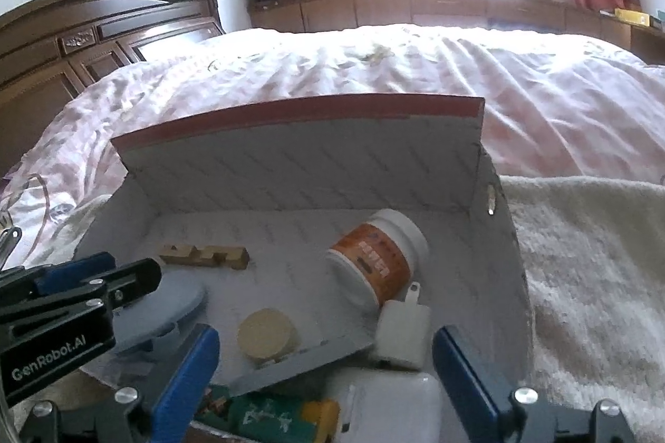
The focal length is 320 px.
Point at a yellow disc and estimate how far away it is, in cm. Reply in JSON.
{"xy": [267, 334], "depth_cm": 16.5}
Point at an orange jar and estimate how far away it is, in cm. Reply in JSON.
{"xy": [380, 259], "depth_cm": 15.3}
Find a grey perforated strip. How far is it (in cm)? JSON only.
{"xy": [300, 365], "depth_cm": 13.9}
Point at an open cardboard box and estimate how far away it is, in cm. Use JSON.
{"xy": [506, 251], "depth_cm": 13.5}
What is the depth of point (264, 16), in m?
1.90
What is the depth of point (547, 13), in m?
1.35
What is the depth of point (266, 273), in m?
0.21
